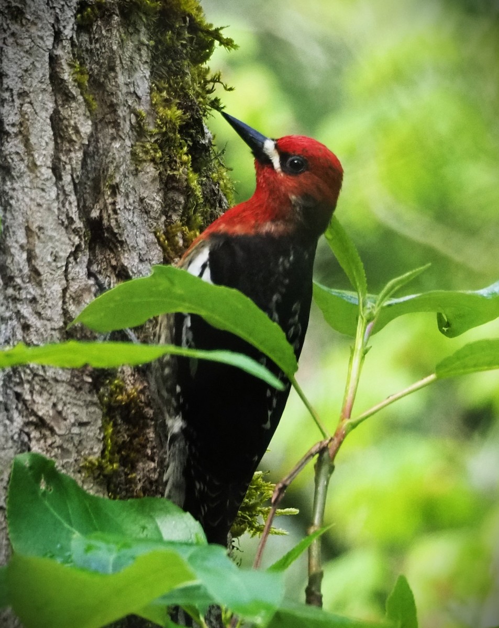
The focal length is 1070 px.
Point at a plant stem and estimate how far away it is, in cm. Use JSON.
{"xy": [330, 456], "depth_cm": 37.9}
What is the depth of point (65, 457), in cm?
44.6
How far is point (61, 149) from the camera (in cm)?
47.7
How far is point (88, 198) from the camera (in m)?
0.488
